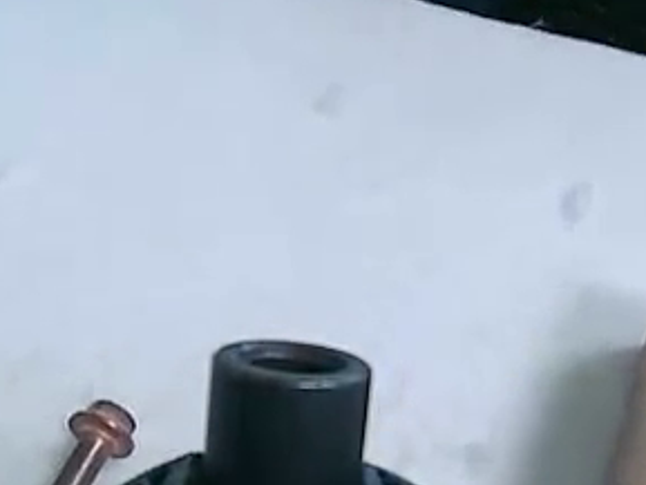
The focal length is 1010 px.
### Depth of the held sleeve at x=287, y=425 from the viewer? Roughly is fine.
118 mm

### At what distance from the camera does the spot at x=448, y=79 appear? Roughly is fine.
450 mm

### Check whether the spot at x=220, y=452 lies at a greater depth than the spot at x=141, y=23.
no

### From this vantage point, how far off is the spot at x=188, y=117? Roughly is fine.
415 mm

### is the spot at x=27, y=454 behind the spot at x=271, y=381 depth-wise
yes

